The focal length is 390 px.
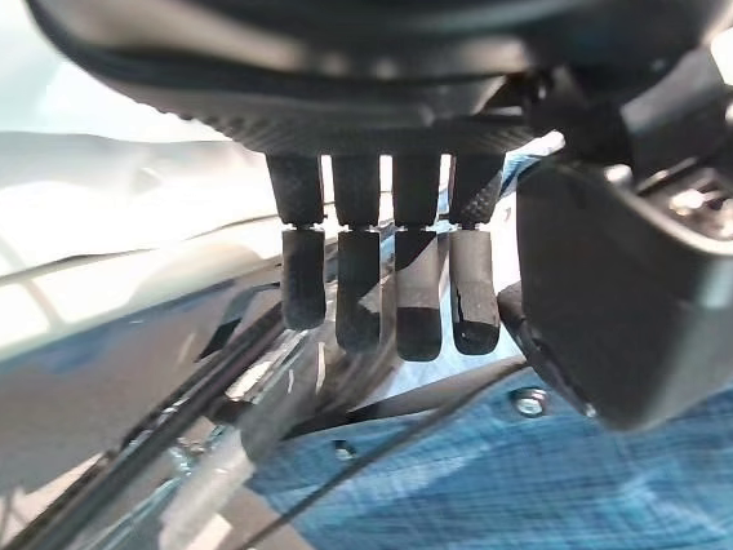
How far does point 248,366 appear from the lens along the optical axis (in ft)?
0.688

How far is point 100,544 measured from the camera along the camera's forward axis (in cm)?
16.2

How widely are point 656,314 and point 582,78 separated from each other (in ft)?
0.129

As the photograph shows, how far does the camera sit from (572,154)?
67 millimetres

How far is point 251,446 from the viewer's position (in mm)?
198

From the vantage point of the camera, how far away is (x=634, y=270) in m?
0.060

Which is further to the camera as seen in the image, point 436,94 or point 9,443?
point 9,443

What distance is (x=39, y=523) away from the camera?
0.512 ft

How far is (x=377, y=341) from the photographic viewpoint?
0.446 feet

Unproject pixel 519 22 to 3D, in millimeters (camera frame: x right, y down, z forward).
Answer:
(19, -32, 49)

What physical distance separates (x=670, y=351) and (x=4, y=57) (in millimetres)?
248

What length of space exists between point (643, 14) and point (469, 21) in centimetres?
2.3

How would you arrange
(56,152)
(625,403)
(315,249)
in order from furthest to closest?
(56,152)
(315,249)
(625,403)

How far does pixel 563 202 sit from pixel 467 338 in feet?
0.211

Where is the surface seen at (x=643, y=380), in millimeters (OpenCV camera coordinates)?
(50, 19, 66)

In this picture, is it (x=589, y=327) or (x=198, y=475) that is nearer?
(x=589, y=327)

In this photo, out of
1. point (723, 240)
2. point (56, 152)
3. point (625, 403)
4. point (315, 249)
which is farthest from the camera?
point (56, 152)

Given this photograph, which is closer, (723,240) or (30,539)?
(723,240)

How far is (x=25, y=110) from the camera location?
18.2 centimetres

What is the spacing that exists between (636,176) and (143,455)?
20.4 cm

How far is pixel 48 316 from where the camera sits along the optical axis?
196mm

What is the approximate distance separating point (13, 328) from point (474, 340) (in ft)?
0.675

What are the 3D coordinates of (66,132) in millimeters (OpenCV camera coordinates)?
(-142, -68, 197)
